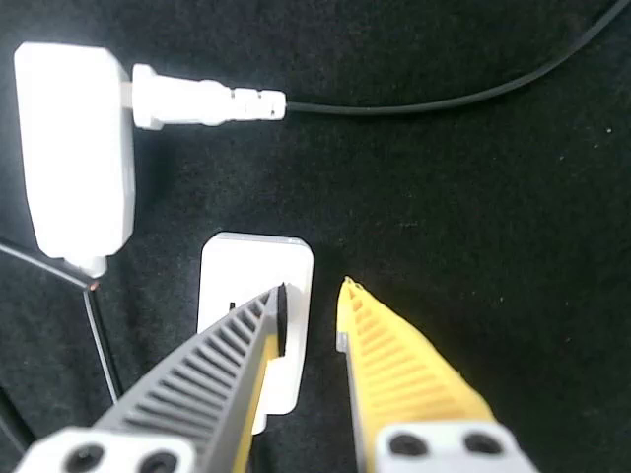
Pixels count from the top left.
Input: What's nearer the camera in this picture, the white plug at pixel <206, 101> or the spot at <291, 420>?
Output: the white plug at pixel <206, 101>
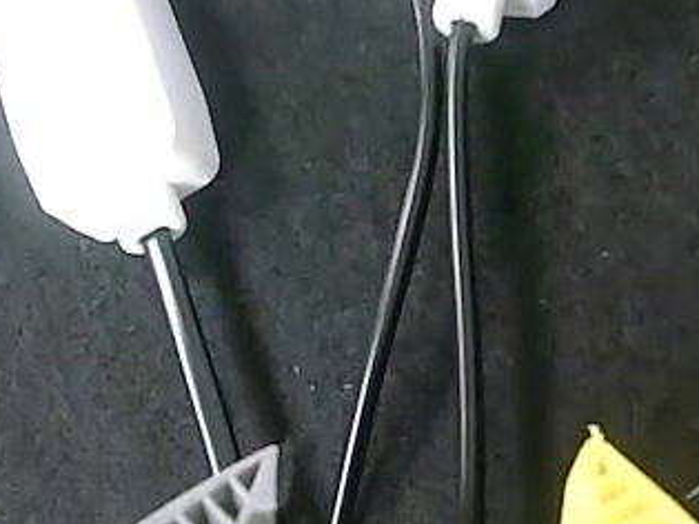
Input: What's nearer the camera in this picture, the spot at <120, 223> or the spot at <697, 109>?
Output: the spot at <697, 109>
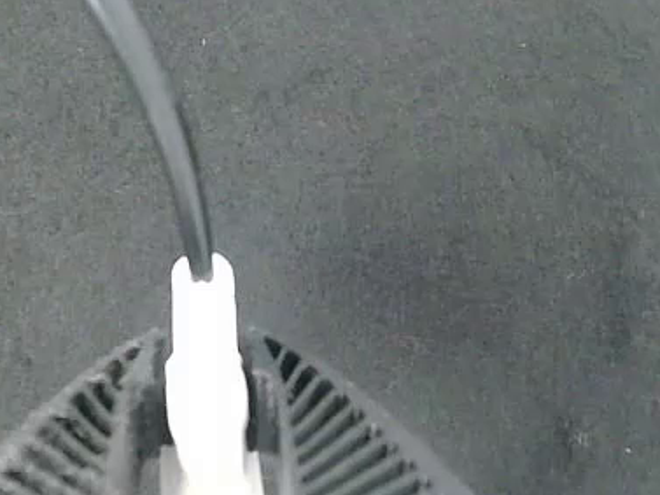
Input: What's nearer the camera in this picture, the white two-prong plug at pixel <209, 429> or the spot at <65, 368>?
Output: the white two-prong plug at pixel <209, 429>
